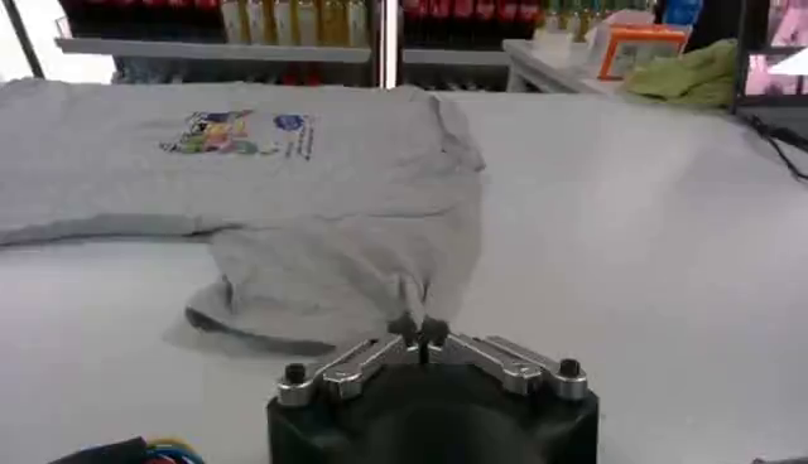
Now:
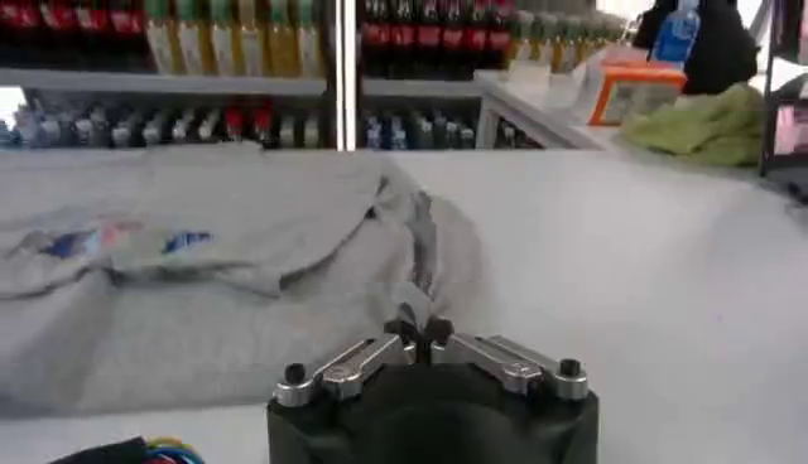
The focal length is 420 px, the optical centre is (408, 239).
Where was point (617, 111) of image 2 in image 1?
[624, 67]
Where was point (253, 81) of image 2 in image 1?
[306, 49]
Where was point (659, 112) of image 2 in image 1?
[653, 64]
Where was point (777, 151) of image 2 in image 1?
[747, 93]
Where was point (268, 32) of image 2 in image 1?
[321, 5]
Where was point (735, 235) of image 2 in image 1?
[688, 146]
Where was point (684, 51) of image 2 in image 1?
[692, 15]
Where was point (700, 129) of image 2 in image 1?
[686, 76]
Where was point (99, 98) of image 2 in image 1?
[176, 68]
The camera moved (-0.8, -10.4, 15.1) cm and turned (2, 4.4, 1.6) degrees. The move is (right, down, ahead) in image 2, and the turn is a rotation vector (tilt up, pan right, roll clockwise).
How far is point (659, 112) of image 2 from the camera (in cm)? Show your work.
Same point in image 1: (653, 64)
Lens distortion: small
Corrected for the turn = (653, 64) rotated by (-2, -4.4, -1.6) degrees = (604, 82)
Parallax in x = 604 - 659 = -55 px
Pixels from centre = 604 - 408 = 196 px
Depth = (focal length × move right - pixels from centre × move ahead) / parallax = (420 × (-0.8) - 196 × 15.1) / (-55) = (-336 - 2959.6) / (-55) = -3295.6 / (-55) = 59.9 cm
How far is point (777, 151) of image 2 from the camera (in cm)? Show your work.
Same point in image 1: (747, 93)
Lens distortion: small
Corrected for the turn = (747, 93) rotated by (-2, -4.4, -1.6) degrees = (690, 108)
Parallax in x = 690 - 777 = -87 px
Pixels from centre = 690 - 408 = 282 px
Depth = (focal length × move right - pixels from centre × move ahead) / parallax = (420 × (-0.8) - 282 × 15.1) / (-87) = (-336 - 4258.2) / (-87) = -4594.2 / (-87) = 52.8 cm
